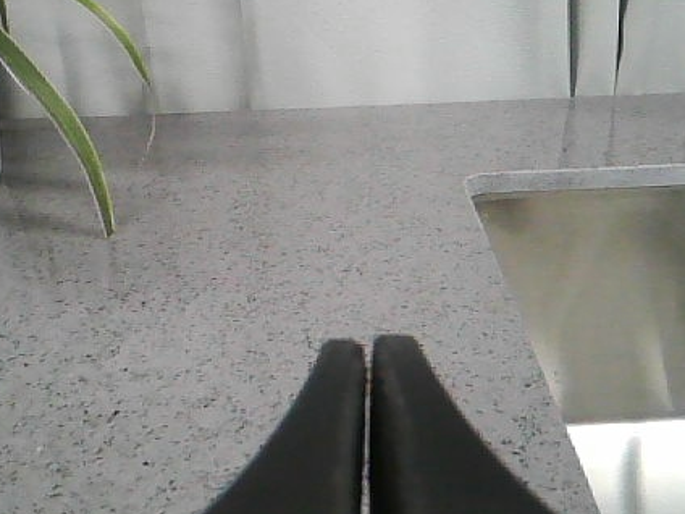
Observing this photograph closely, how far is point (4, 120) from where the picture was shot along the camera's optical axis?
695mm

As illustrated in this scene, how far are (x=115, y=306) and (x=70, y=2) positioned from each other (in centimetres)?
34.9

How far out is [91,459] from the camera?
0.955 ft

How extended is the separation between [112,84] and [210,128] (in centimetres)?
9.8

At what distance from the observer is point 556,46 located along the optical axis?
0.665m

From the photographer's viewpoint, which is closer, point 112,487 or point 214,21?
point 112,487

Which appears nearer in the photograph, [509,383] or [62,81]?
[509,383]

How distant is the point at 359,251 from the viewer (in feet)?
1.424

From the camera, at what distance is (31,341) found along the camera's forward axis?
369 millimetres

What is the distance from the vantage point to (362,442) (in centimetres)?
9.4

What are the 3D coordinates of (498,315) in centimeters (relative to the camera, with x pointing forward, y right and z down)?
(36.4, 7.1, 2.7)

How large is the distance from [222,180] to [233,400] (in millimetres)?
254

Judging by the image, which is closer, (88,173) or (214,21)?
(88,173)

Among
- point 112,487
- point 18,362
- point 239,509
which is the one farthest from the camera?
point 18,362

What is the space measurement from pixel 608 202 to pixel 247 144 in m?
0.268

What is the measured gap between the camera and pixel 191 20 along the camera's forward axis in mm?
652

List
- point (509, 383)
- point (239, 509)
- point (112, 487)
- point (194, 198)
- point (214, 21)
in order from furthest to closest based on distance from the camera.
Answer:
point (214, 21)
point (194, 198)
point (509, 383)
point (112, 487)
point (239, 509)

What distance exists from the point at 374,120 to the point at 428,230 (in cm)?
22.0

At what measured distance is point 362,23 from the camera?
0.657 m

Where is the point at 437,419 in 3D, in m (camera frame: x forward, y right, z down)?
(0.091, 0.011, 0.018)

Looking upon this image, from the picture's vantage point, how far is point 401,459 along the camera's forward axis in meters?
0.085

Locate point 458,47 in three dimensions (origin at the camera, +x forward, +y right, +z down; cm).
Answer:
(67.0, 9.9, -17.9)

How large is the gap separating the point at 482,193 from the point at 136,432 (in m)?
0.305
